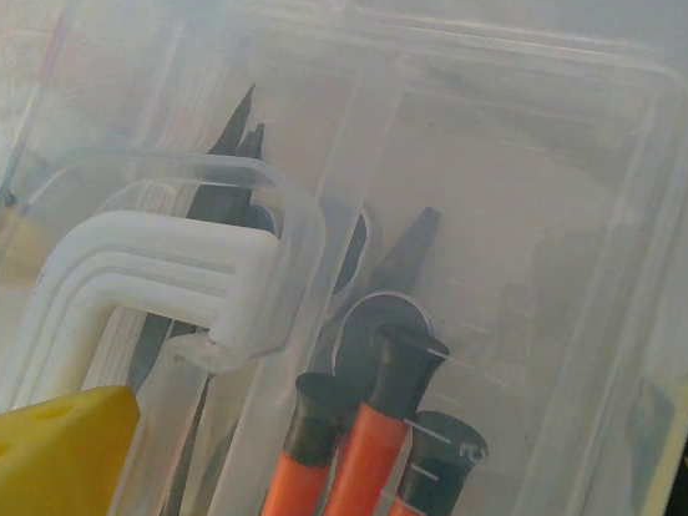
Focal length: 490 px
How far sideways must you move the gripper to be aligned with the lid @ <522, 152>?
About 2.1 inches right.
I need the approach-axis distance from the fingertips to the lid @ <522, 152>.
About 4.6 inches along the axis.
What vertical offset, in the gripper frame, lies between the lid @ <522, 152> and the gripper's approach axis?
Should be 0.6 inches up.
